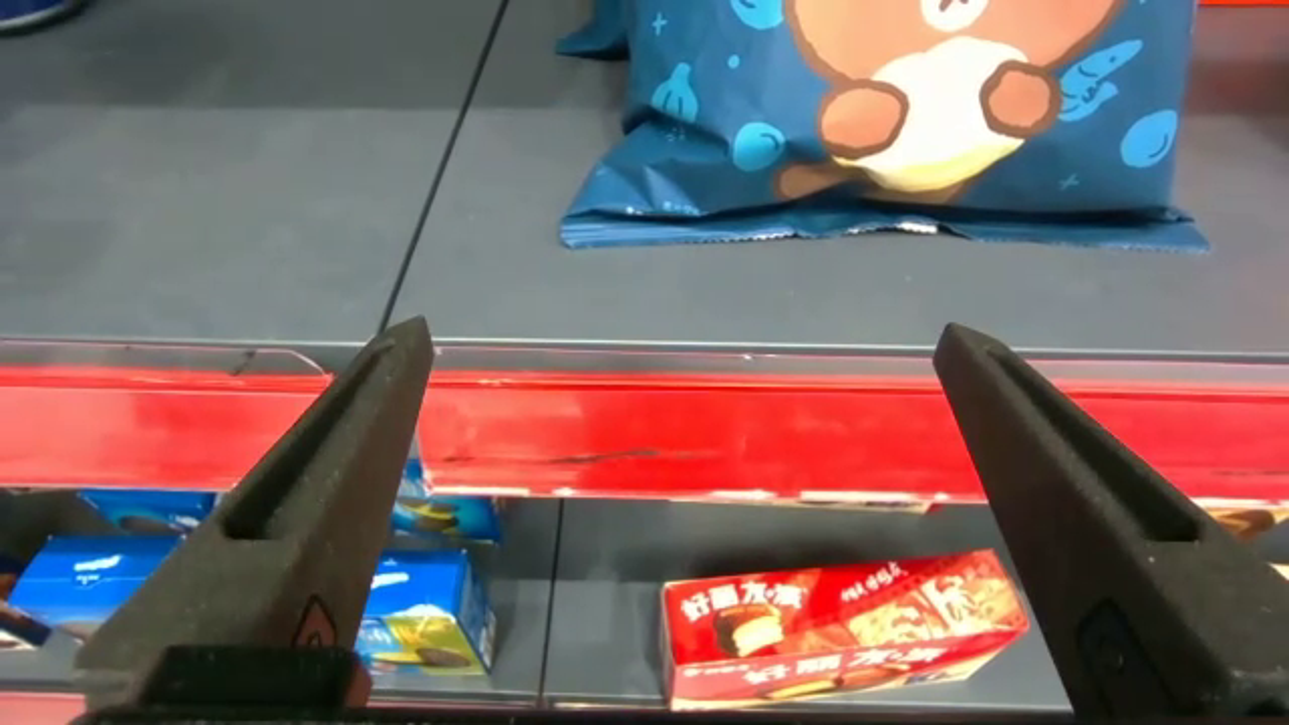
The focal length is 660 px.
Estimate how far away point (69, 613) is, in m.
0.439
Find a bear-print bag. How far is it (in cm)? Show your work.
Position in the image: (838, 117)
Endpoints: (625, 124), (1177, 124)
Size in the image = 1177 − 625 = 552 px
Actual size ≈ 16.2 cm
Distance = focal length × actual size ÷ size in the image = 660 × 16.2 ÷ 552 = 19.4 cm
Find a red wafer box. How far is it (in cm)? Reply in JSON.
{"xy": [812, 633], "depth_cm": 42.9}
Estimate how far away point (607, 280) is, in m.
0.211
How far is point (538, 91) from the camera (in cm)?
28.7
